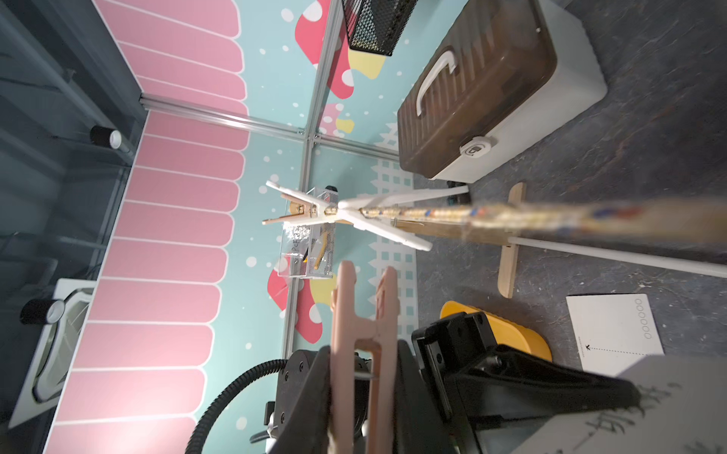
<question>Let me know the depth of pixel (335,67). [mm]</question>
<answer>697</answer>
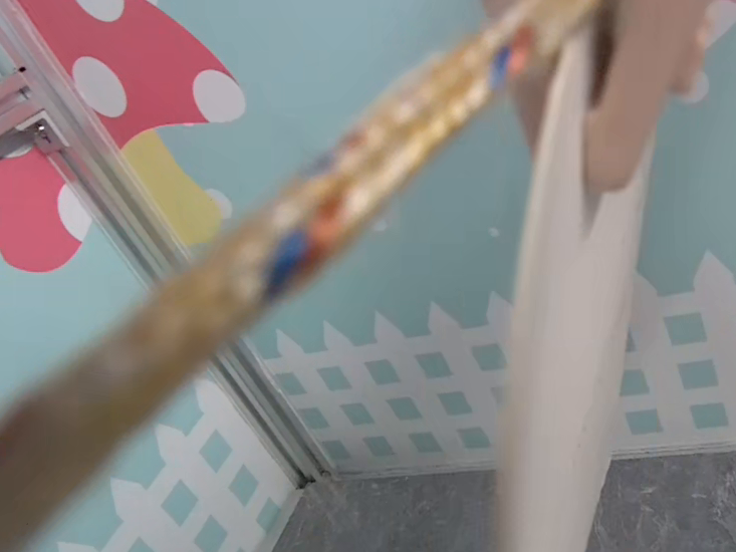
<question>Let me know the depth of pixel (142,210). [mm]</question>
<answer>656</answer>
